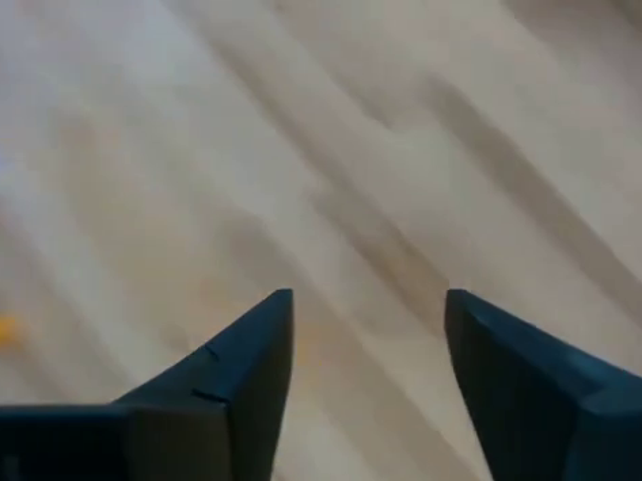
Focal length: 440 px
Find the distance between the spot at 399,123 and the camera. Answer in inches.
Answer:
approximately 9.1 in
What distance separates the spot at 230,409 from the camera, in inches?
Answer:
approximately 2.4 in
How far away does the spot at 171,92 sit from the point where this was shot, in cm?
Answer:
approximately 26.3 cm
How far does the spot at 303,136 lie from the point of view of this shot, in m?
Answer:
approximately 0.245 m
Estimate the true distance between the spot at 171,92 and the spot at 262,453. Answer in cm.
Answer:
approximately 23.6 cm
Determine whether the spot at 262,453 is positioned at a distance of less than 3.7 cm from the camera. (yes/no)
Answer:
no
